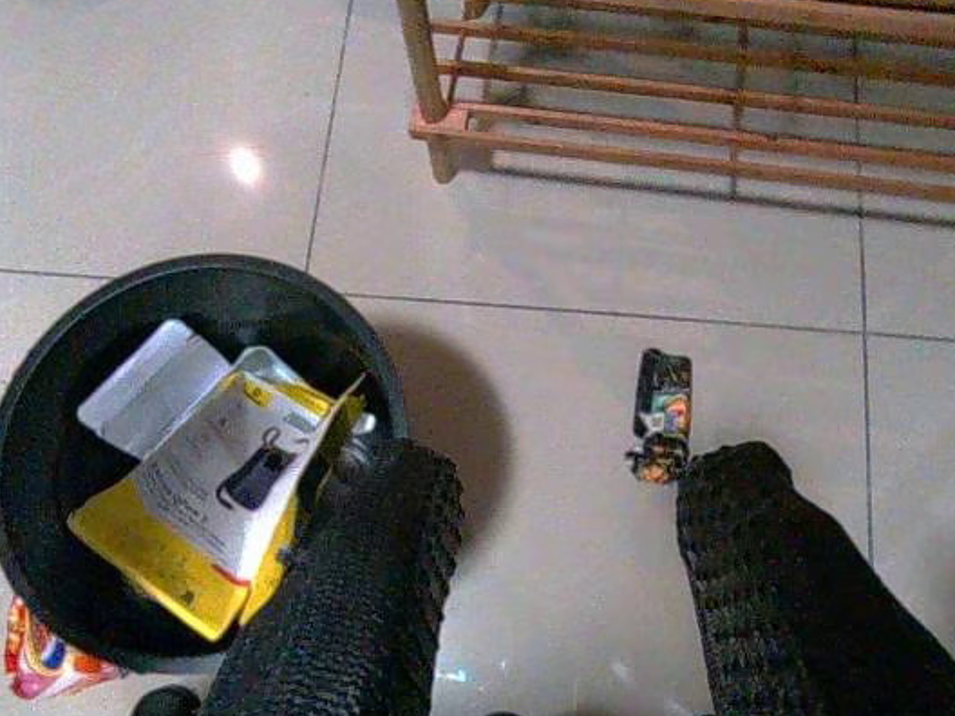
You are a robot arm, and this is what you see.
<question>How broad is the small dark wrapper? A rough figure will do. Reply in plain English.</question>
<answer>The span of the small dark wrapper from edge to edge is 5 centimeters.</answer>
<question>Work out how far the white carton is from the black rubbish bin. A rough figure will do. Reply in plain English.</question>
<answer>A string stretched from the white carton to the black rubbish bin would measure 7 centimeters.</answer>
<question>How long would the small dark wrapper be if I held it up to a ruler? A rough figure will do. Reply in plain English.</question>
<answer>A ruler laid along the small dark wrapper would read about 12 centimeters.</answer>
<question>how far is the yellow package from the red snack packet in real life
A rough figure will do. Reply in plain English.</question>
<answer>As the crow flies, the red snack packet to the yellow package is 31 centimeters.</answer>
